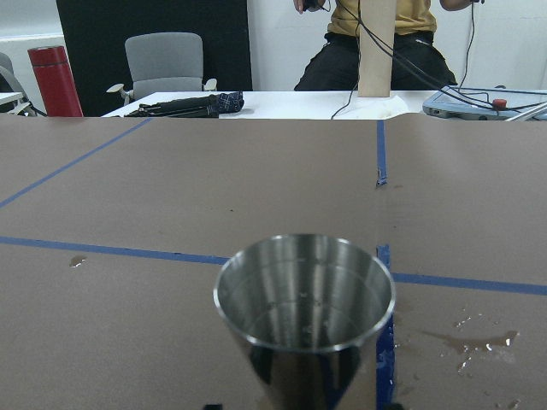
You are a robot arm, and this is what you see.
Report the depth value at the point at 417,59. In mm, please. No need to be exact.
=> Approximately 1405 mm.
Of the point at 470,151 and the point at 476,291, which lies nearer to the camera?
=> The point at 476,291.
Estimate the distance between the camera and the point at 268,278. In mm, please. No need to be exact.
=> Approximately 129 mm.
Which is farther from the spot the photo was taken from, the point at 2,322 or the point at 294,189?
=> The point at 294,189.
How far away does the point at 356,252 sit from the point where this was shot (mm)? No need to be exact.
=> Approximately 118 mm.
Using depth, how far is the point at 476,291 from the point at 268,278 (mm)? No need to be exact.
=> Approximately 201 mm.
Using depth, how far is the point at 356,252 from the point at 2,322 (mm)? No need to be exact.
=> Approximately 267 mm.
